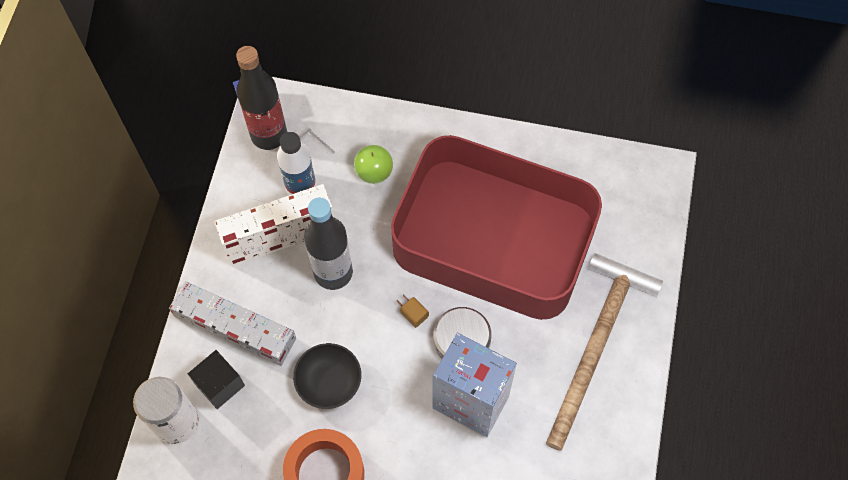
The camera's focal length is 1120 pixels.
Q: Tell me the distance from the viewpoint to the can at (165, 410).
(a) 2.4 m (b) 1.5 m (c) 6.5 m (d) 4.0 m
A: b
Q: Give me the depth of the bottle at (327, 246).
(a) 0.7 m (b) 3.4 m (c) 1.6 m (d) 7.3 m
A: c
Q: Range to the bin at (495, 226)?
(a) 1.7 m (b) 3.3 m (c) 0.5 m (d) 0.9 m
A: a
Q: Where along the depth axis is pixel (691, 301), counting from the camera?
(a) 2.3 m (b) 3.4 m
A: a
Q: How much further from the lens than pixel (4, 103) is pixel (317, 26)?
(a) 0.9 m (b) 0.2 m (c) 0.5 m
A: a
